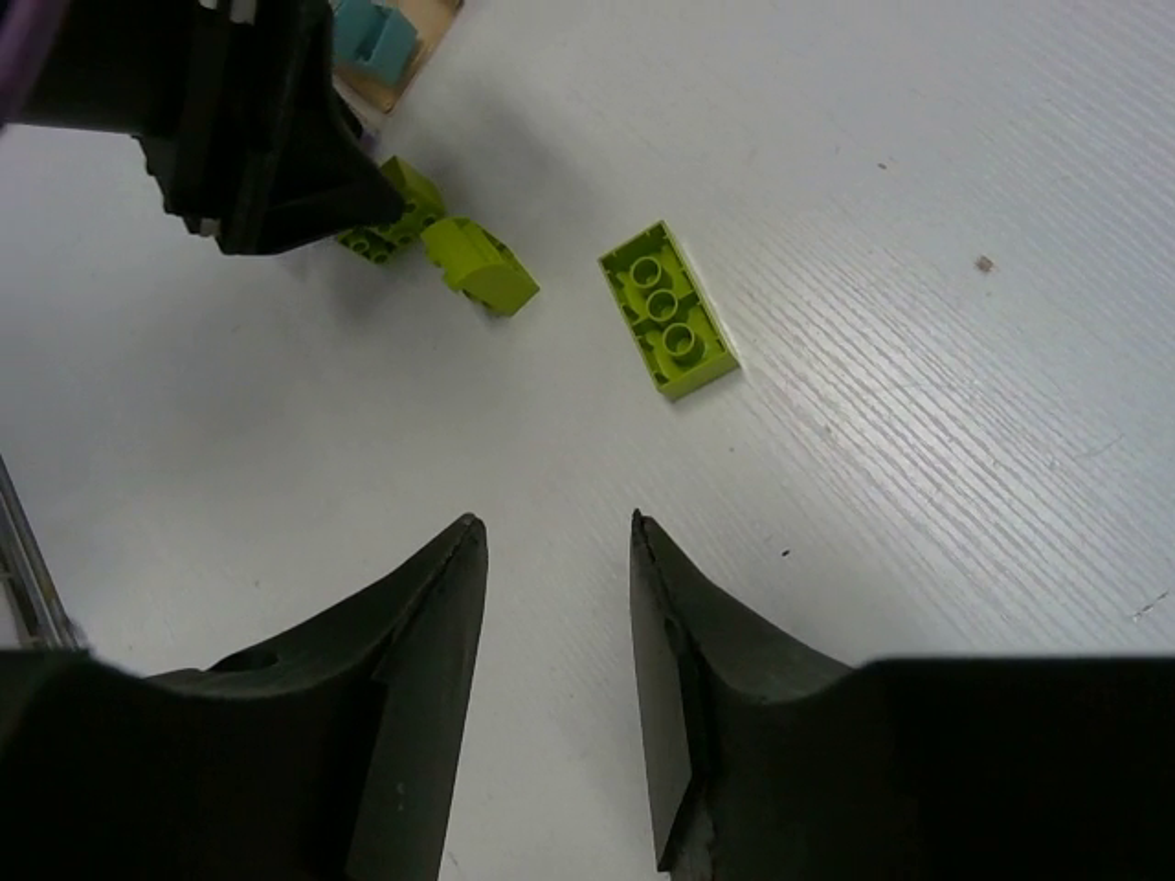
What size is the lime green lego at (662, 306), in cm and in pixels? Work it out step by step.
Actual size ~ 6.7 cm
Opposite edges: (630, 241), (702, 386)
Size in pixels = sqrt((702 - 630)**2 + (386 - 241)**2) = 162 px
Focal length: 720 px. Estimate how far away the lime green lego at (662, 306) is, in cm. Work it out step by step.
Distance = focal length * actual size / size in pixels = 720 * 6.7 / 162 = 29.8 cm
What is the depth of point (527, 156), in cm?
34.5
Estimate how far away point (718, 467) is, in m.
0.29
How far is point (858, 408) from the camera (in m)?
0.27
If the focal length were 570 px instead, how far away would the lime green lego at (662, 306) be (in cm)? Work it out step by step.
Distance = focal length * actual size / size in pixels = 570 * 6.7 / 162 = 23.6 cm
